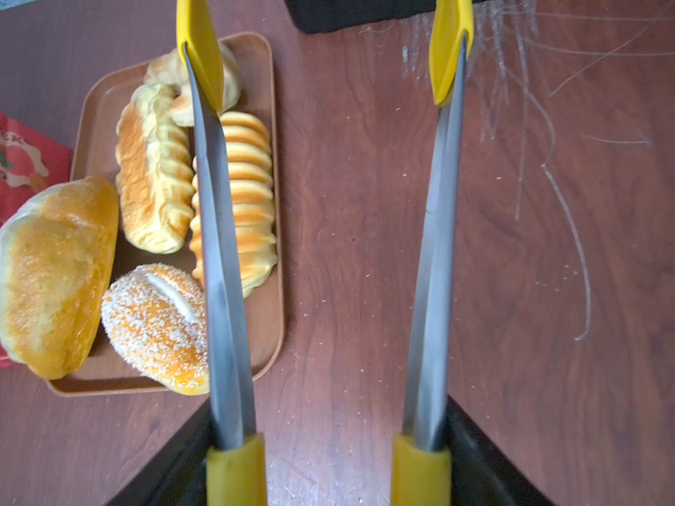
Give me the range from the camera to the bread seen at (48, 271). Round it. -> approx. 7 inches
Calculate the distance from the bread seen at (48, 271) to the point at (542, 32). Round it. -> approx. 16 inches
Which of the point at (50, 124) and the point at (656, 263) is at the greater distance from the camera? -> the point at (50, 124)
How far into the scene is the point at (617, 290), counting from the camera? Round it. -> approx. 7 inches
Roughly how much farther back than the point at (257, 86) is the point at (84, 84)? Round it. -> approx. 2 inches
How far from the camera would you say the point at (33, 414) is? Round it. -> approx. 9 inches
how far the point at (656, 263) from the point at (257, 86)
Round it. -> approx. 13 inches
